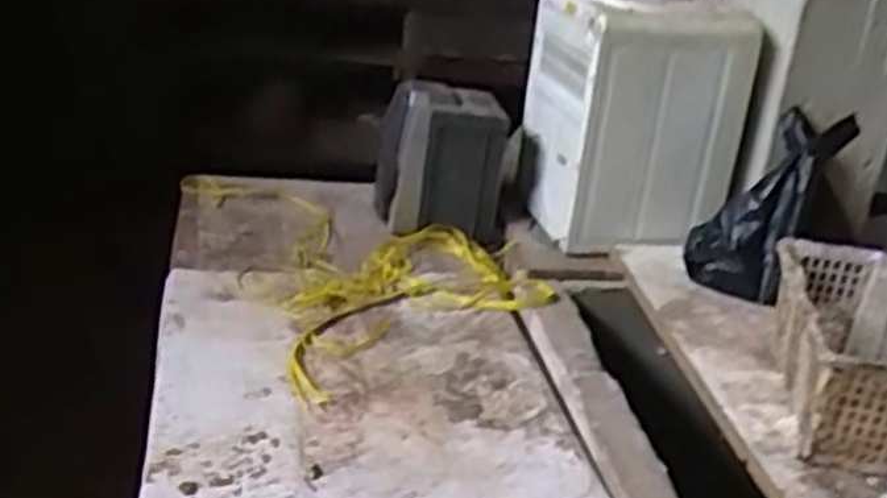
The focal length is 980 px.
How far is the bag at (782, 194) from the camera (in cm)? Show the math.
Edge pixels: (807, 116), (718, 292)
Actual size ~ 32.5 cm
Apparent size = sqrt((807 - 718)**2 + (292 - 116)**2) = 197 px
Depth = focal length * actual size / apparent size = 980 * 32.5 / 197 = 161.7 cm
